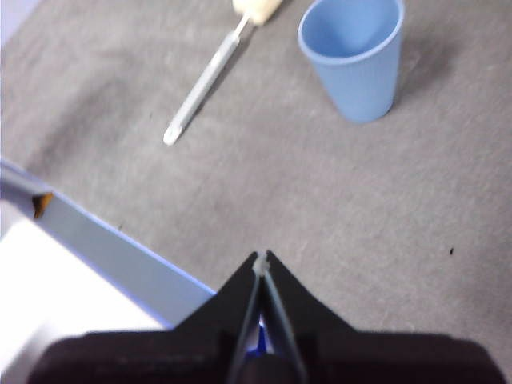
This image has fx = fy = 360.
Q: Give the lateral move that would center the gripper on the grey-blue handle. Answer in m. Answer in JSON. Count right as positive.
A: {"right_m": -0.090}
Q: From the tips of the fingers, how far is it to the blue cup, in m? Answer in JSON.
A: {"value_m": 0.273}
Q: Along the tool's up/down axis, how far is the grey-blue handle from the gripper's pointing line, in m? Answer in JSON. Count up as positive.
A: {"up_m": 0.009}
